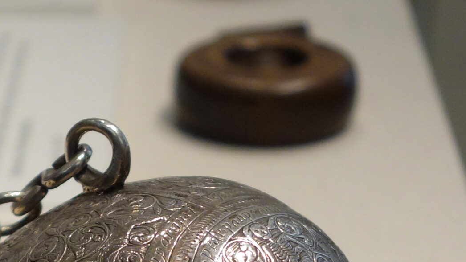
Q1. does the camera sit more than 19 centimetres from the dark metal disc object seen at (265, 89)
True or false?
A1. True

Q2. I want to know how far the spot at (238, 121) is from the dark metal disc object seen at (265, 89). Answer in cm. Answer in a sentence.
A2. The 3D distance between the spot at (238, 121) and the dark metal disc object seen at (265, 89) comes to 0.9 centimetres.

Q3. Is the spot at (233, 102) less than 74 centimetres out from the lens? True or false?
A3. True

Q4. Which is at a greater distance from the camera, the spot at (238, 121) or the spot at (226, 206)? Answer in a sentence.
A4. Comparing the spot at (238, 121) with the spot at (226, 206), the object at greater depth is the spot at (238, 121).

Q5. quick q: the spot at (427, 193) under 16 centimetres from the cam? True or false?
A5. False

